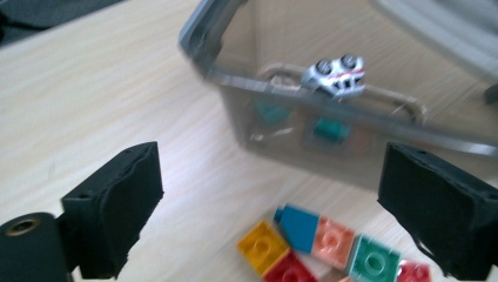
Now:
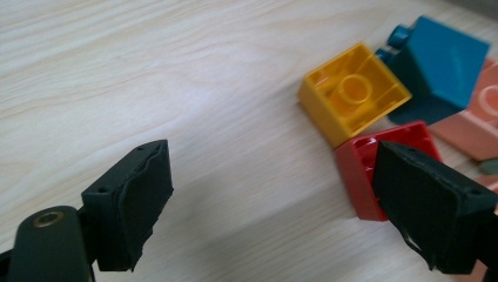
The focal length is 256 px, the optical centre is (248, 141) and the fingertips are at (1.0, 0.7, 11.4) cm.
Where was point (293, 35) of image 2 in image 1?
[231, 205]
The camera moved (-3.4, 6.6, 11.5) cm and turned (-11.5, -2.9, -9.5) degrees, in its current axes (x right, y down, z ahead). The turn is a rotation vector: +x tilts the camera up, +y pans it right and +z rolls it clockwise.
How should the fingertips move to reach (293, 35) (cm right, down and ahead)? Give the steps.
In image 1: (231, 205)
Lens distortion: small
With the camera's turn undone = (231, 205) rotated by (11.5, 2.9, 9.5) degrees = (238, 150)
Disparity in y = 150 - 35 = 115 px
Pixels from centre = 150 - 141 = 9 px
Depth = (focal length × move down - pixels from centre × move ahead) / disparity = (256 × 6.6 - 9 × 11.5) / 115 = (1689.6 - 103.5) / 115 = 1586.1 / 115 = 13.8 cm
Right of the camera = (x - centre x) × depth / focal length = (293 - 248) × 13.8 / 256 = 2.4 cm
Down from the camera = (y - centre y) × depth / focal length = (35 - 141) × 13.8 / 256 = -5.7 cm
Offset = (right, down, depth) - fingertips = (2.4, -5.7, 13.8) - (1.0, 0.7, 11.4) = (1.4, -6.4, 2.4) cm
Between the fingers? no
